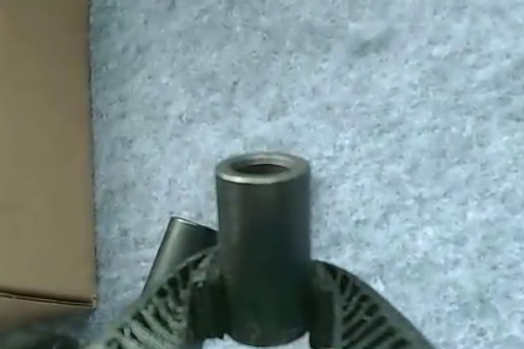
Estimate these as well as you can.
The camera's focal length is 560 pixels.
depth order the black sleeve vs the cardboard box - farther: cardboard box
